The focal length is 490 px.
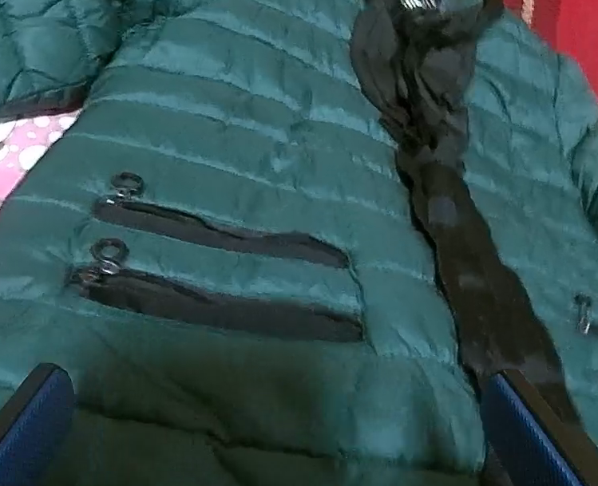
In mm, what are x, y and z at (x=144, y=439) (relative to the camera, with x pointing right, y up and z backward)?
(-45, -57, -131)

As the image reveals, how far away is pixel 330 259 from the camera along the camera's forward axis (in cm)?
21.3

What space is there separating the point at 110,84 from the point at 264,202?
0.13 m

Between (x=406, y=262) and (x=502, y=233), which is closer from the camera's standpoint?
(x=406, y=262)

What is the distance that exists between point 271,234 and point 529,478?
6.06 inches

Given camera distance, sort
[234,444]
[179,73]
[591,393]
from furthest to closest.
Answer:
[179,73] → [591,393] → [234,444]

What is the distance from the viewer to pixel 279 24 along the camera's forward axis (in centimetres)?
34.9

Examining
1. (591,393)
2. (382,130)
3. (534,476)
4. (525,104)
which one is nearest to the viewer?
(534,476)

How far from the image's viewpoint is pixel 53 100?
26.7 cm

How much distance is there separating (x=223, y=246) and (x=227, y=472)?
98 mm

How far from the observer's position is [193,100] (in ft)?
0.92

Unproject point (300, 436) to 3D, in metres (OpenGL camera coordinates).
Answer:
(0.001, -0.060, -0.145)

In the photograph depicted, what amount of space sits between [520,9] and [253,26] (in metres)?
0.33

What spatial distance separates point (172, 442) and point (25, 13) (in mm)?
262

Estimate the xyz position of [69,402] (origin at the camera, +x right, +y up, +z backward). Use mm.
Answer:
(-56, -39, -107)

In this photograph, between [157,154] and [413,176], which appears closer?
[157,154]

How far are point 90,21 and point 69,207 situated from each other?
0.512 feet

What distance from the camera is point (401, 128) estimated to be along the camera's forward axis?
0.35 metres

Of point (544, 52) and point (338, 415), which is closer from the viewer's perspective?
point (338, 415)

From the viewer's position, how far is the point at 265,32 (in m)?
0.34

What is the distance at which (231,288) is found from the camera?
187mm

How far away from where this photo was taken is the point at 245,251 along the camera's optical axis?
0.20 metres

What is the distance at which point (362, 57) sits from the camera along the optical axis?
0.38 meters
